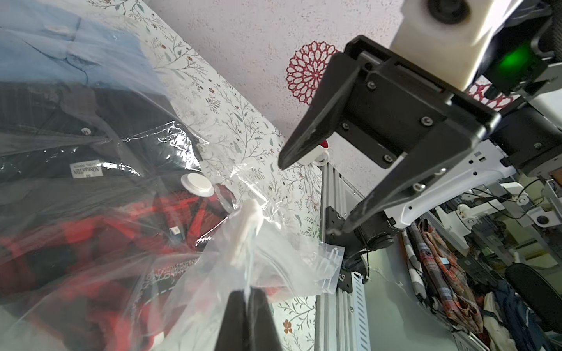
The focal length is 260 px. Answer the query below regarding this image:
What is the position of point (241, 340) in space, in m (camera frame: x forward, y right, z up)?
(0.070, -0.011, -0.040)

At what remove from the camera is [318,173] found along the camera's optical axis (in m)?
0.77

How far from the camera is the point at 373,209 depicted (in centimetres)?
18.2

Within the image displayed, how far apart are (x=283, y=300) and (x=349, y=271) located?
0.21 meters

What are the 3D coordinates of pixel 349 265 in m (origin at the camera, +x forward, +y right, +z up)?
(0.582, 0.138, -0.176)

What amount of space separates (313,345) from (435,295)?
0.51 m

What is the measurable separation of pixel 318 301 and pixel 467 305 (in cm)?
52.7

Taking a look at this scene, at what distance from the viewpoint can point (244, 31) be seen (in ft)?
2.33

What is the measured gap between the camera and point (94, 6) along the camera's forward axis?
0.47 meters

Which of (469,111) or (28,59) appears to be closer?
(469,111)

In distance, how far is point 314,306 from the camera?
46.9 centimetres

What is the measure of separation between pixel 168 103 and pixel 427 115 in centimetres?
42.6

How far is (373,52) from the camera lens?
18.9 centimetres

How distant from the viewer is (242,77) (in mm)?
787

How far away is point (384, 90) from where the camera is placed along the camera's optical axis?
183 millimetres

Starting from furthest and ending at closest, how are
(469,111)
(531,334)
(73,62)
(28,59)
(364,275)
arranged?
1. (531,334)
2. (364,275)
3. (73,62)
4. (28,59)
5. (469,111)

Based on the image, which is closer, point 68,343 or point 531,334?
point 68,343

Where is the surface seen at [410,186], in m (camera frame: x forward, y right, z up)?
(0.186, 0.085, -0.006)

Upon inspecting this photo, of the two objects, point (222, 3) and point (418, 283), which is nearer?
point (222, 3)

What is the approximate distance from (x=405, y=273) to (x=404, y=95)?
28.34 inches

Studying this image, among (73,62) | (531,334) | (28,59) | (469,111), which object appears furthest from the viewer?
(531,334)

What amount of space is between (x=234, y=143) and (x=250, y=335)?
501 millimetres

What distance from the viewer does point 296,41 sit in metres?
0.71
